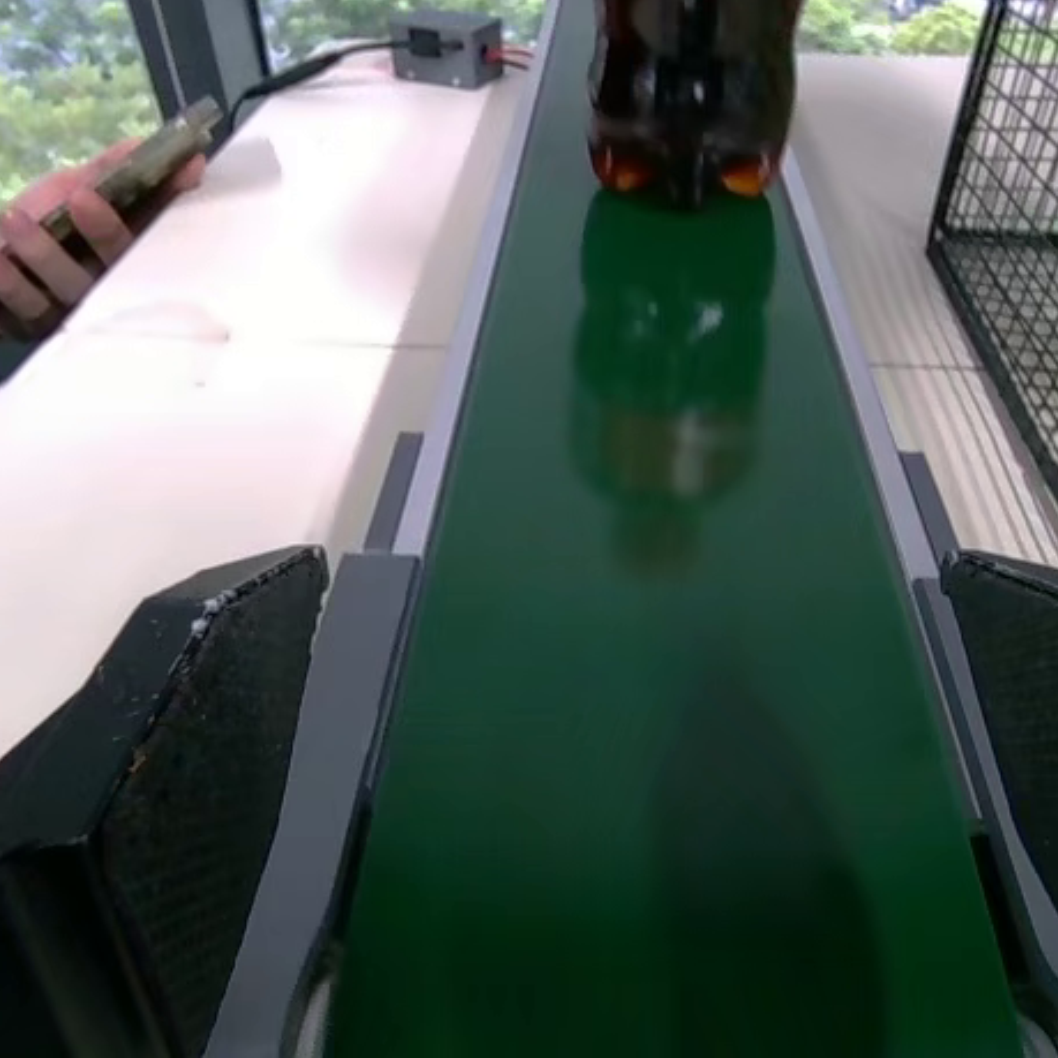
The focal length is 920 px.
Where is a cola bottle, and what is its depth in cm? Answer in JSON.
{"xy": [690, 65], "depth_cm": 24.3}
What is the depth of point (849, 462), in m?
0.173
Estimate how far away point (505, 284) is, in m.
0.224
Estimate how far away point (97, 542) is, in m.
0.259
